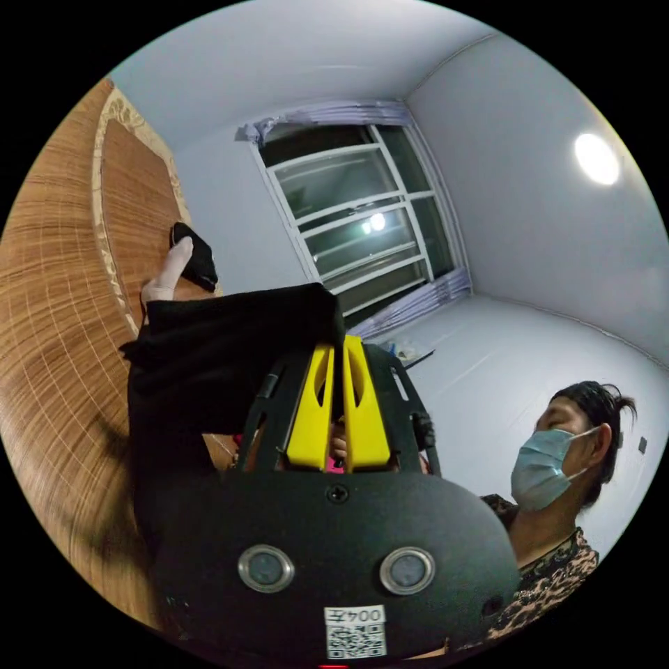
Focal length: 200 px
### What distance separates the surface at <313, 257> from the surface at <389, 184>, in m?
Around 1.729 meters.

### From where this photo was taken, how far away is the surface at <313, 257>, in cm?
Around 256.3 centimeters.

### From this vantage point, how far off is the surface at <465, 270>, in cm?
Around 283.3 centimeters.

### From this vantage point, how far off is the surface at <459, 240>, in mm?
Around 2665 millimeters.

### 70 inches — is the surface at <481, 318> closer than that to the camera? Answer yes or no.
No.

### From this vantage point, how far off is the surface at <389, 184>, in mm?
Around 2442 millimeters.

